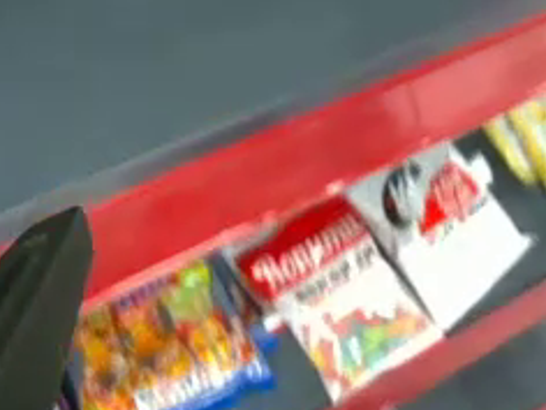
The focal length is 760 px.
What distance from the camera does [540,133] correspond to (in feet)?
2.66

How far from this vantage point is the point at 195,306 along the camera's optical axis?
69.6 centimetres

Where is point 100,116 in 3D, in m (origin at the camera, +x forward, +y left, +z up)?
(0.320, 0.069, 0.035)

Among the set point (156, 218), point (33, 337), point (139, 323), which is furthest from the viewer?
point (139, 323)

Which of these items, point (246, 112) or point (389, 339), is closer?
point (246, 112)

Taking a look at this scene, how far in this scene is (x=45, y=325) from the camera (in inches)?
4.25

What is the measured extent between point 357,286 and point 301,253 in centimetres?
6.0

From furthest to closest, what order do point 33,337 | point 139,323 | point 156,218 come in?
point 139,323 > point 156,218 > point 33,337

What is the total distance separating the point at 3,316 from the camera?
0.326 feet

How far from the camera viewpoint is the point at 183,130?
1.032ft

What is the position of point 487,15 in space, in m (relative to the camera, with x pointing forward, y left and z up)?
(0.350, -0.099, 0.086)

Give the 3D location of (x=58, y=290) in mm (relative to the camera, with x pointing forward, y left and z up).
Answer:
(114, 31, -13)

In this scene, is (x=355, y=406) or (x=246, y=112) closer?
(x=246, y=112)

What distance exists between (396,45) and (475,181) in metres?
0.45

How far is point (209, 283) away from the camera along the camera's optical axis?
711 millimetres

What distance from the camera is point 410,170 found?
756 mm

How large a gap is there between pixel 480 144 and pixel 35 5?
0.58 meters

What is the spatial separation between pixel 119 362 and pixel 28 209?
1.302 feet

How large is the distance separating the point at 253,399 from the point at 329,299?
0.11 metres

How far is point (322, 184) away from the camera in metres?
0.34

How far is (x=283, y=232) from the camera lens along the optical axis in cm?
72.9

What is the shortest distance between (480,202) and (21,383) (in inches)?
27.60
